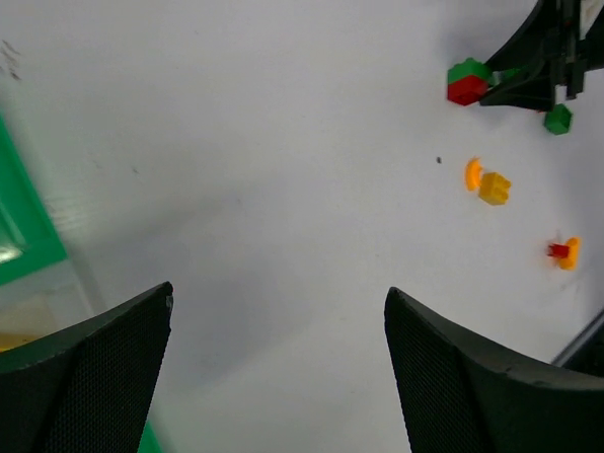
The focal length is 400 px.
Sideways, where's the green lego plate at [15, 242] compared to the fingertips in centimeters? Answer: 15.4 left
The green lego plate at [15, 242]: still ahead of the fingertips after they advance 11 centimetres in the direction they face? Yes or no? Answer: no
